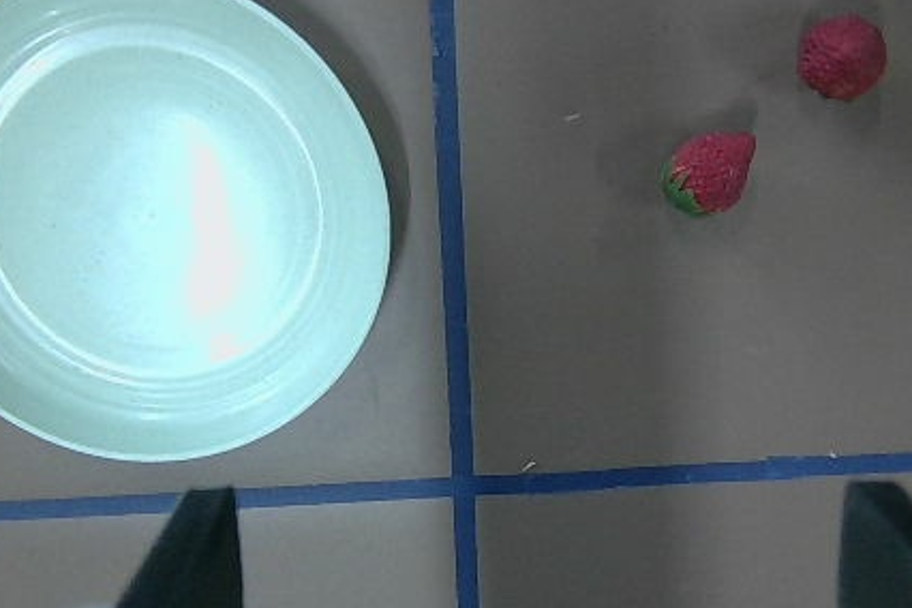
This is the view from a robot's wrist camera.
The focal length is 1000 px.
> Robot self-check: advance 10 centimetres in gripper direction; still short of the strawberry seen at (709, 170)?
Yes
> is the strawberry seen at (709, 170) more right than the gripper fingers
Yes
> Camera frame question: should the TCP go up or down to point at the strawberry seen at (709, 170)?
Up
